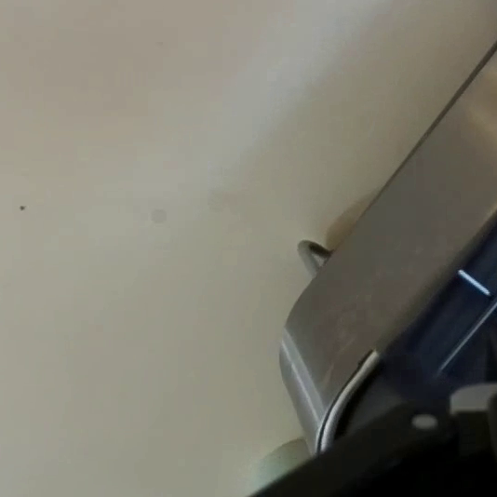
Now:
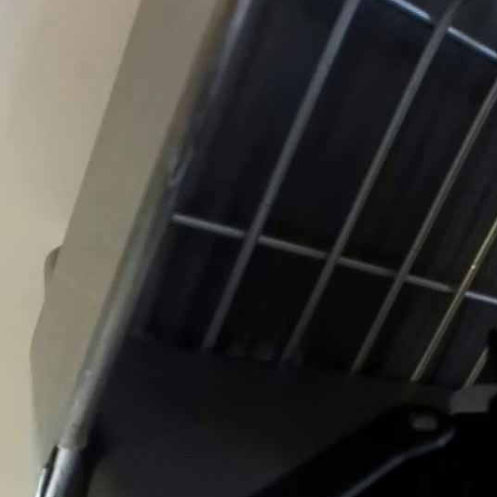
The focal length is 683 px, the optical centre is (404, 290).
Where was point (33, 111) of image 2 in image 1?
[320, 138]
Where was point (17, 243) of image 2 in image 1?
[267, 229]
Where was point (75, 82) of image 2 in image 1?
[354, 126]
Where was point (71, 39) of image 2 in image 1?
[363, 97]
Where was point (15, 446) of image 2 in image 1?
[190, 391]
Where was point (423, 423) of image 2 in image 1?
on the gripper
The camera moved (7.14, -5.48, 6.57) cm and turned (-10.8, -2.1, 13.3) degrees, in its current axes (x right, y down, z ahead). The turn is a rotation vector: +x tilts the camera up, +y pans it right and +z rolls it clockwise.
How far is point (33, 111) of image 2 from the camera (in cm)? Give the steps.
Match in image 1: (320, 138)
Lens distortion: small
Without the rotation = (320, 138) rotated by (10.8, 2.1, -13.3) degrees = (291, 20)
Shift in x = 291 − 33 = 258 px
Pixels from centre = 291 − 404 = -113 px
Depth = (focal length × move right − pixels from centre × move ahead) ÷ shift = (683 × 7.14 − (-113) × 6.57) ÷ 258 = (4876.62 − (-742.41)) ÷ 258 = 5619.03 ÷ 258 = 21.8 cm
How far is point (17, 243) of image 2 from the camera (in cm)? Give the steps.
Match in image 1: (267, 229)
Lens distortion: small
Without the rotation = (267, 229) rotated by (10.8, 2.1, -13.3) degrees = (263, 129)
Shift in x = 263 − 17 = 246 px
Pixels from centre = 263 − 404 = -141 px
Depth = (focal length × move right − pixels from centre × move ahead) ÷ shift = (683 × 7.14 − (-141) × 6.57) ÷ 246 = (4876.62 − (-926.37)) ÷ 246 = 5802.99 ÷ 246 = 23.6 cm
